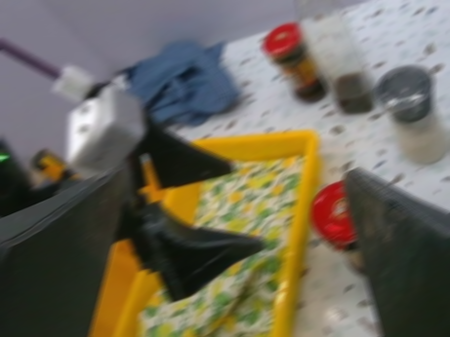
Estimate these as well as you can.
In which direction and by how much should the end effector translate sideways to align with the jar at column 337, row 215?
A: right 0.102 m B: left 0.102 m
A

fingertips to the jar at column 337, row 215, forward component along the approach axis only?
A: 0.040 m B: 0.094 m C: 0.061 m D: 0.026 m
B

